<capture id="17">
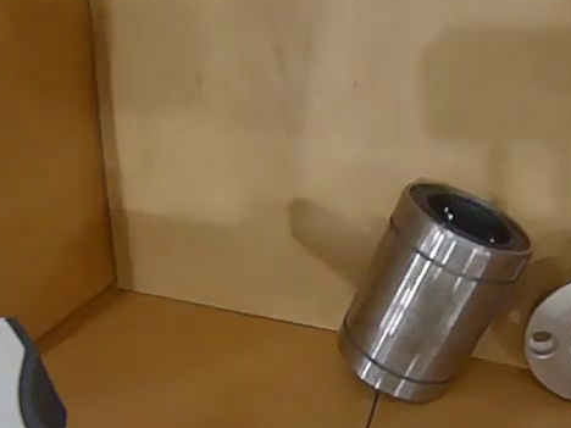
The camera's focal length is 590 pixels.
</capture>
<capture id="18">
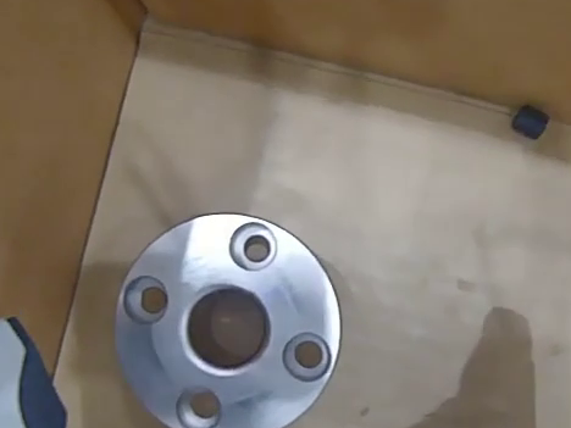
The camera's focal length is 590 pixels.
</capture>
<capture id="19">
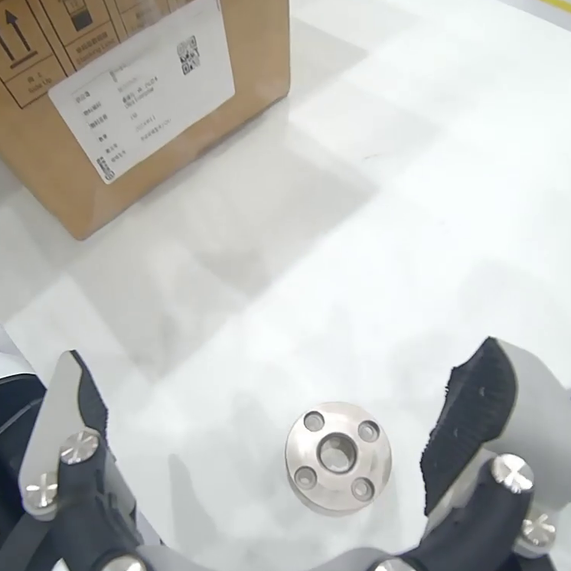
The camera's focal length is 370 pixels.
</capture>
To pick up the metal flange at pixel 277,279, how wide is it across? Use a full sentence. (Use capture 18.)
The estimated width of the metal flange at pixel 277,279 is 60 mm.

